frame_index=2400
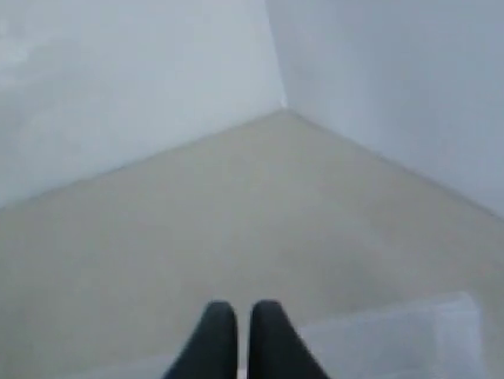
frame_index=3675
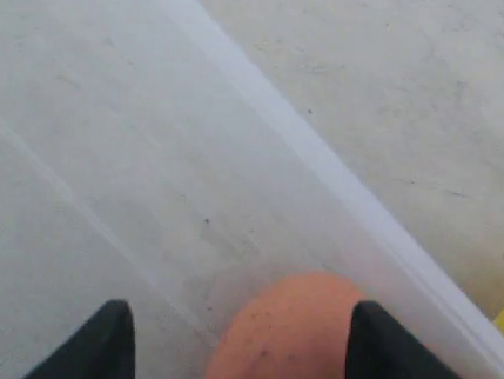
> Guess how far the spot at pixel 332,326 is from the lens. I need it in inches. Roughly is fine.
Its depth is about 5 inches.
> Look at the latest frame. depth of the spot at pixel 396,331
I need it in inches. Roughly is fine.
The camera is 4 inches from the spot at pixel 396,331.
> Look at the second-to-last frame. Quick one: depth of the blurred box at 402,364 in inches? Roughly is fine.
Looks like 17 inches.
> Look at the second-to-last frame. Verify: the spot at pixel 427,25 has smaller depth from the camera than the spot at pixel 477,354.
no
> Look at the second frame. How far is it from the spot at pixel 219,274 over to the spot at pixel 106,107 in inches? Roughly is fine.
Around 2 inches, point to point.
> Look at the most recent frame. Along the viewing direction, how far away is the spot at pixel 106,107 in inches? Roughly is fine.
The camera is 6 inches from the spot at pixel 106,107.
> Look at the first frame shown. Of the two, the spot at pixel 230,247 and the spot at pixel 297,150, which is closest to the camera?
Closer: the spot at pixel 230,247
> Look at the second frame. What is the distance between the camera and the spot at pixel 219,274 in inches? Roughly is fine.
Somewhere near 7 inches.
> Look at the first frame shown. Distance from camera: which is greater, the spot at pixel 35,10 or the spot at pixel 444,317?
The spot at pixel 35,10 is the more distant one.
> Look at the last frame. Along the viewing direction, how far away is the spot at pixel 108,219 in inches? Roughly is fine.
The depth is 6 inches.
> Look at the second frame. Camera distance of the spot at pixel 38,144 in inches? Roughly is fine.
Its depth is about 6 inches.
